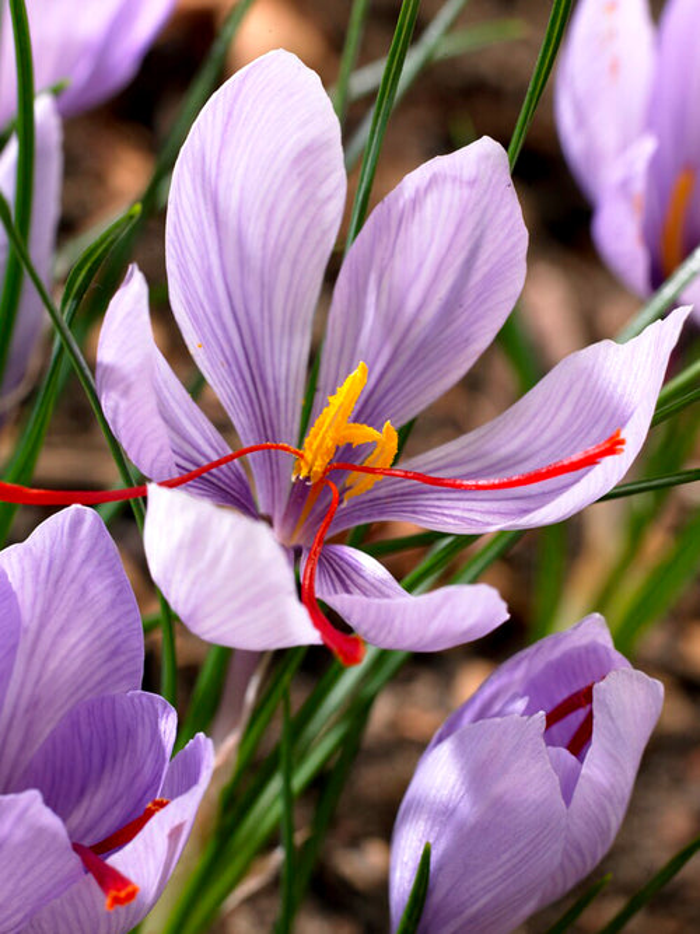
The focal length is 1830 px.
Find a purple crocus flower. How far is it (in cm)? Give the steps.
Pixel: (374, 340)
Opposite edges: (269, 55), (403, 647)
Size in pixels = √((403 − 269)² + (647 − 55)²) = 607 px
Real size ≈ 5.3 cm
Distance = focal length × real size ÷ size in pixels = 1830 × 5.3 ÷ 607 = 16.0 cm
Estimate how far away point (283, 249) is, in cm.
16.3
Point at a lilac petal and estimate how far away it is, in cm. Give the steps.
Pixel: (255, 248)
Opposite edges: (263, 509), (268, 55)
Size in pixels = √((268 − 263)² + (509 − 55)²) = 454 px
Real size ≈ 3.9 cm
Distance = focal length × real size ÷ size in pixels = 1830 × 3.9 ÷ 454 = 15.7 cm
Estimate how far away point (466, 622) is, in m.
0.136
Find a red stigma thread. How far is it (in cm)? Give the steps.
Pixel: (503, 482)
Opposite edges: (326, 471), (623, 448)
Size in pixels = √((623 − 326)² + (471 − 448)²) = 298 px
Real size ≈ 2.4 cm
Distance = focal length × real size ÷ size in pixels = 1830 × 2.4 ÷ 298 = 14.7 cm
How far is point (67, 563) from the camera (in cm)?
14.4
